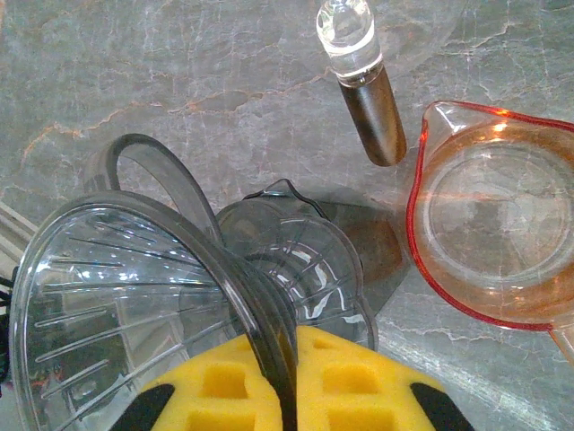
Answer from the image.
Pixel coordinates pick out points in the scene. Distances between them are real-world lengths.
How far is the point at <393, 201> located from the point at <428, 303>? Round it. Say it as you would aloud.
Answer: Seven centimetres.
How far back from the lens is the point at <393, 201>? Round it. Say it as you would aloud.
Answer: Twenty-three centimetres.
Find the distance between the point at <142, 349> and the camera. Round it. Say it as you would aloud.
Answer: Fourteen centimetres.
